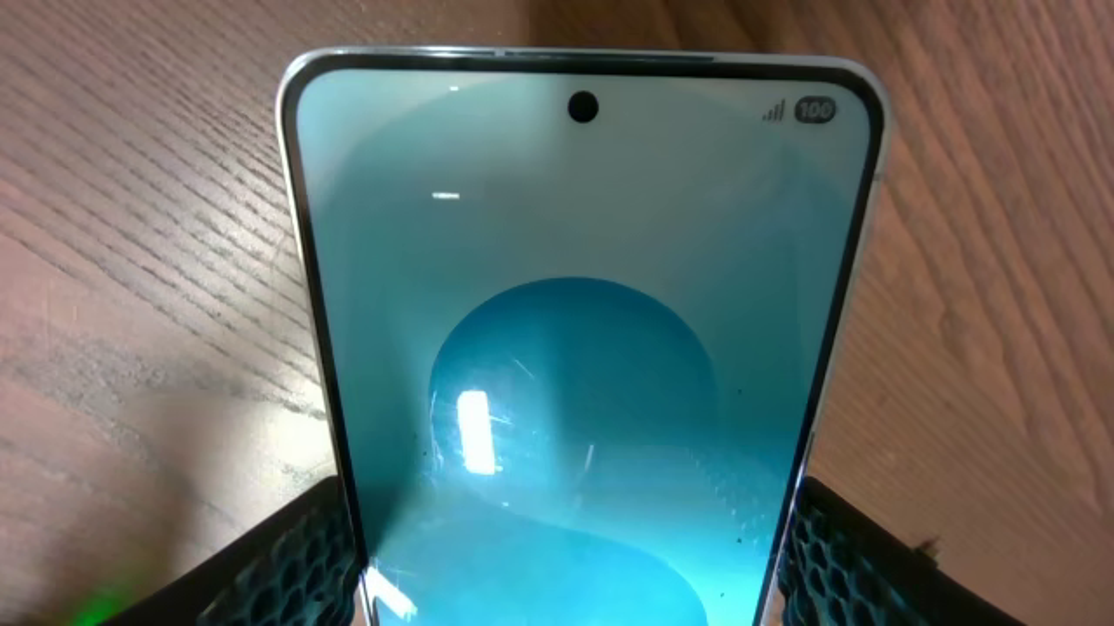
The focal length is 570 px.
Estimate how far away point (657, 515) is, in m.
0.089
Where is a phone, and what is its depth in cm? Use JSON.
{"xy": [582, 211], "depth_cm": 7.1}
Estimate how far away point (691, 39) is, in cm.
18.1
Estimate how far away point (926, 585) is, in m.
0.062
